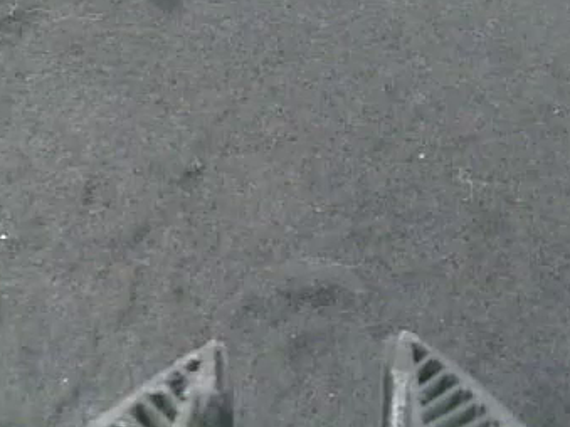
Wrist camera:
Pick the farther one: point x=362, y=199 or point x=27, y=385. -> point x=362, y=199
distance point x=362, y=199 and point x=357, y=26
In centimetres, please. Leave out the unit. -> 6.7
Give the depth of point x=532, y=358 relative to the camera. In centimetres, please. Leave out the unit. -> 19.3
